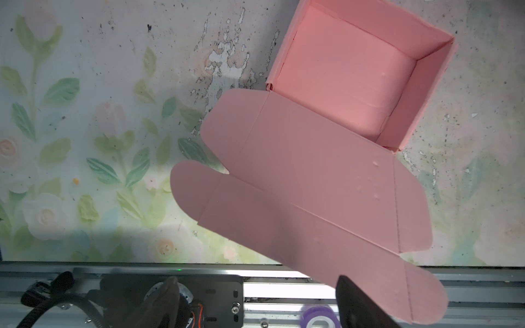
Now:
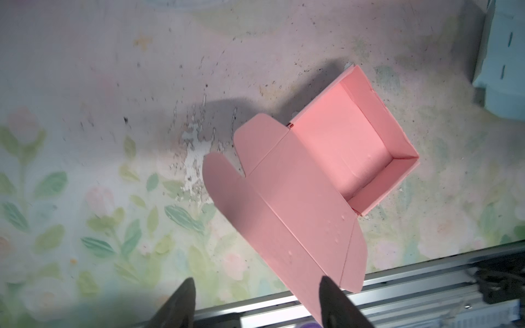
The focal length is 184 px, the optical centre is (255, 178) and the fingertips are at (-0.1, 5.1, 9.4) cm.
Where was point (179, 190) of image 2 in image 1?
[197, 122]
